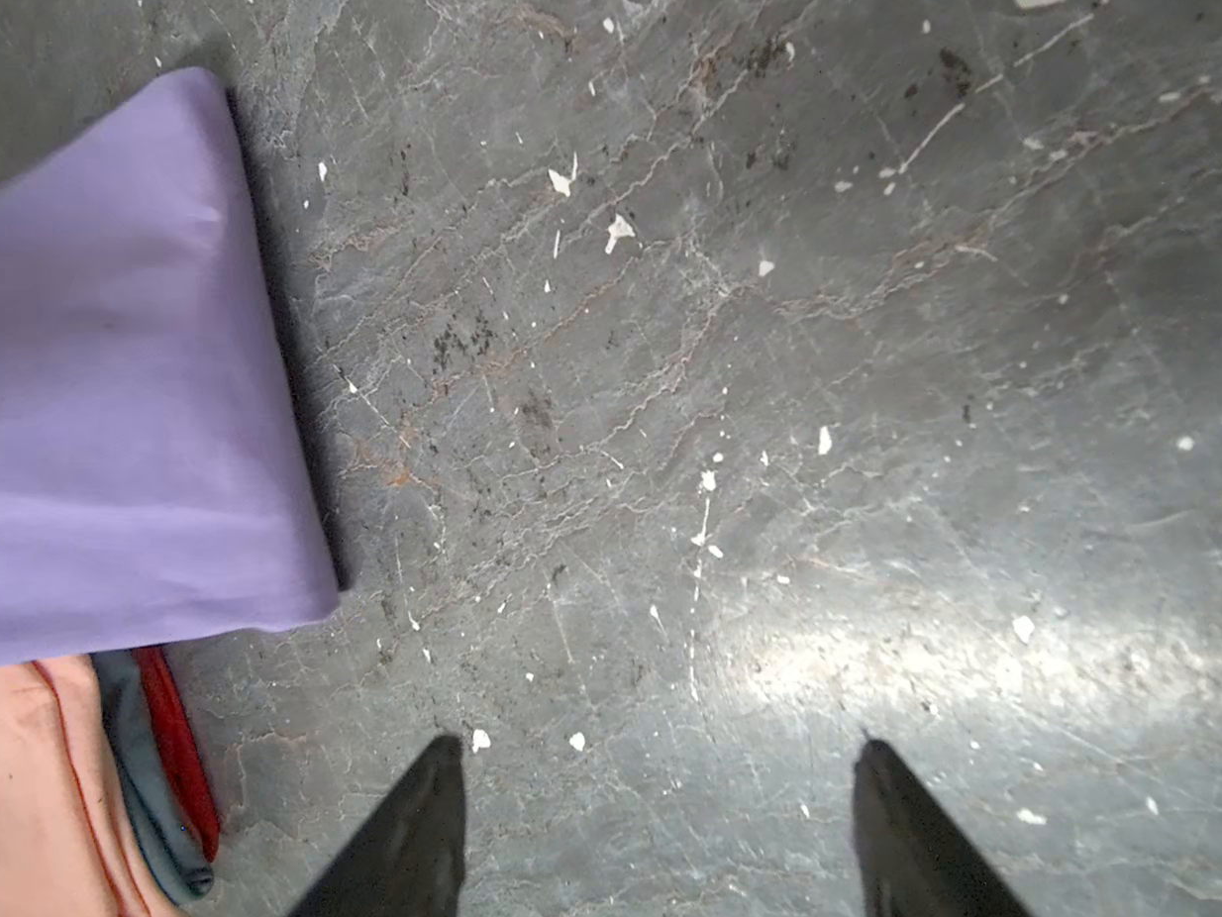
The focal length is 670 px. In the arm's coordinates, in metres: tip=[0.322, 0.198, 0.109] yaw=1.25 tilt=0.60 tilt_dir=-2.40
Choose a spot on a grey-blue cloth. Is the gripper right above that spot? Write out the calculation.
Grey-blue cloth: pixel (170, 847)
Going straight down, the gripper lands at: (840, 528)
Gap right in the image ~ -0.353 m
Gap up in the image ~ -0.237 m
Image right, in the arm's axes = (cos(yaw), sin(yaw)) = (cos(1.25), sin(1.25)) = (0.315, 0.949)
Image up, in the arm's axes = (-sin(yaw), cos(yaw)) = (-0.949, 0.315)
Move = gap right * image right + gap up * image up = -0.353 * (0.315, 0.949) + (-0.237) * (-0.949, 0.315) = (0.114, -0.410) m
New position = tip + move = (0.322, 0.198) + (0.114, -0.410) = (0.436, -0.212) m
Length of the move = sqrt(0.114**2 + (-0.410)**2) = 0.426 m
Lined up (within 0.02 m)? 0.426 >= 0.02, so no
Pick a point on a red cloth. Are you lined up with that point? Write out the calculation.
Red cloth: pixel (177, 748)
Going straight down, the gripper lands at: (840, 528)
Gap right in the image ~ -0.376 m
Gap up in the image ~ -0.201 m
Image right, in the arm's axes = (cos(yaw), sin(yaw)) = (cos(1.25), sin(1.25)) = (0.315, 0.949)
Image up, in the arm's axes = (-sin(yaw), cos(yaw)) = (-0.949, 0.315)
Move = gap right * image right + gap up * image up = -0.376 * (0.315, 0.949) + (-0.201) * (-0.949, 0.315) = (0.072, -0.420) m
New position = tip + move = (0.322, 0.198) + (0.072, -0.420) = (0.394, -0.222) m
Length of the move = sqrt(0.072**2 + (-0.420)**2) = 0.426 m
Lined up (within 0.02 m)? 0.426 >= 0.02, so no
